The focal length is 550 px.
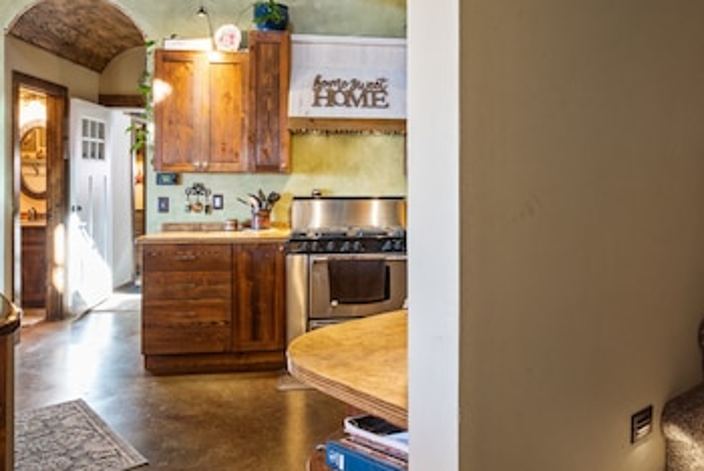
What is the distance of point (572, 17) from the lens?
117 cm

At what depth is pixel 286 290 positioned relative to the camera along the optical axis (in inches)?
166

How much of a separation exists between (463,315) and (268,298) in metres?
3.34

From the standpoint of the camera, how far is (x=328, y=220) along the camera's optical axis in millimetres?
4859

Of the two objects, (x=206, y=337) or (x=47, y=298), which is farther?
(x=47, y=298)

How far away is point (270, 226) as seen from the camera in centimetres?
483

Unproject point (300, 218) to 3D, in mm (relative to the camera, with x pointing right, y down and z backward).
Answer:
(-409, -169, -4876)

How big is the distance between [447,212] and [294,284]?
10.8 feet

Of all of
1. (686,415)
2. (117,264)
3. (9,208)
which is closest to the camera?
(686,415)

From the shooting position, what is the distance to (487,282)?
1.04 metres

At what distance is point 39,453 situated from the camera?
10.5 ft

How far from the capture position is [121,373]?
173 inches

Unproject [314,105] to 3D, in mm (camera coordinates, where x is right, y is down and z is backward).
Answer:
(-278, -1073, -4496)

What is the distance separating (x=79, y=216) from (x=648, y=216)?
5.94m

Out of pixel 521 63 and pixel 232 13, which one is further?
pixel 232 13

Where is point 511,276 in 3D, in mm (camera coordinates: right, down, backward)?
(326, 80, -1086)

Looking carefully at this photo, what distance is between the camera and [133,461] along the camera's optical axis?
121 inches

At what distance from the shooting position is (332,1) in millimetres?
4828

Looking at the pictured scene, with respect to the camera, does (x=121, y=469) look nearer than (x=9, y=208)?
Yes

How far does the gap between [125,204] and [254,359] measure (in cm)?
416

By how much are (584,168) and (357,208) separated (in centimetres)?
366

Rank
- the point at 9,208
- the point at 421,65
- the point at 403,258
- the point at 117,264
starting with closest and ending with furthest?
the point at 421,65, the point at 403,258, the point at 9,208, the point at 117,264

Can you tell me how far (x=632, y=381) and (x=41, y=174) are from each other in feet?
23.5
